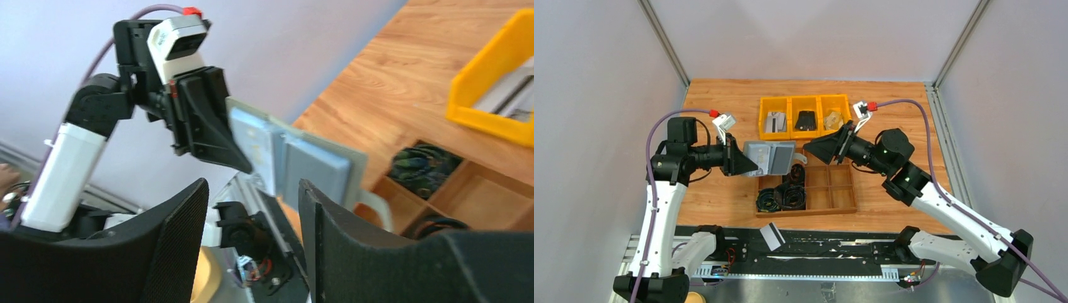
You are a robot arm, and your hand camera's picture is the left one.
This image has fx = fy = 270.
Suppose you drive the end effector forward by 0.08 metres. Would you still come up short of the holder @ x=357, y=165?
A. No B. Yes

A

